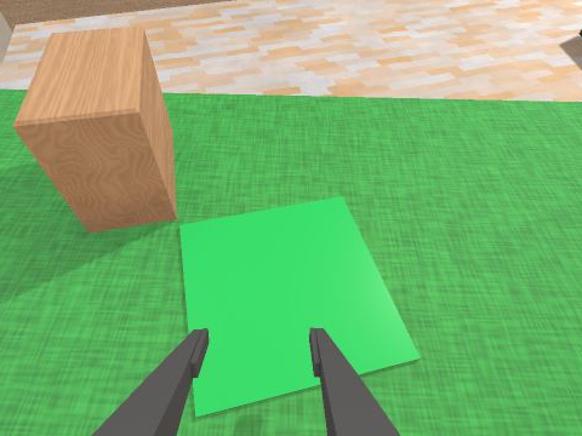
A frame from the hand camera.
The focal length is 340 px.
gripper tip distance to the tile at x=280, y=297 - 4.3 cm
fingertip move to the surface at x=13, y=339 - left: 12.2 cm / down: 2.0 cm / forward: 2.2 cm
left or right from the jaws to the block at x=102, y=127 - left
